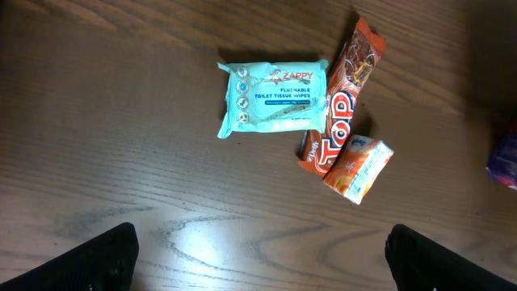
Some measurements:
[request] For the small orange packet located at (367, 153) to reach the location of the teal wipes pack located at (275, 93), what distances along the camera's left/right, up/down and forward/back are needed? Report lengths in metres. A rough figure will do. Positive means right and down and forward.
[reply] [-0.10, -0.06, -0.01]
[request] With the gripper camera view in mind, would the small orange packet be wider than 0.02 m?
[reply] Yes.
